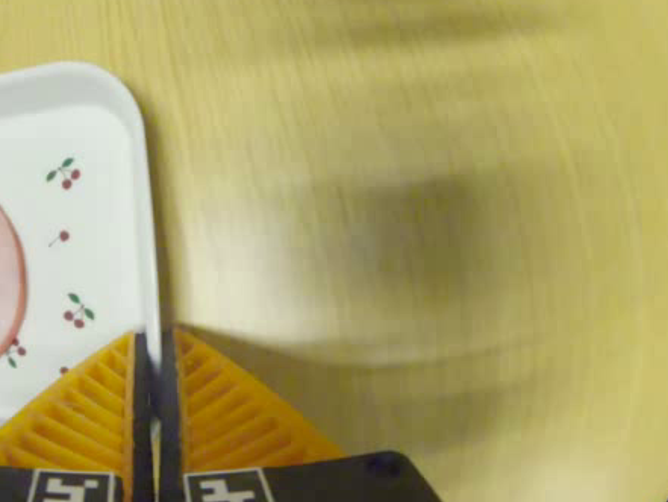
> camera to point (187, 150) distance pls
0.151 metres.
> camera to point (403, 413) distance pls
0.158 metres.
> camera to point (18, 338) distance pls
0.143 metres.
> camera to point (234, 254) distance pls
0.152 metres.
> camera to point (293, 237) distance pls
0.154 metres.
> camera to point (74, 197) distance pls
0.145 metres.
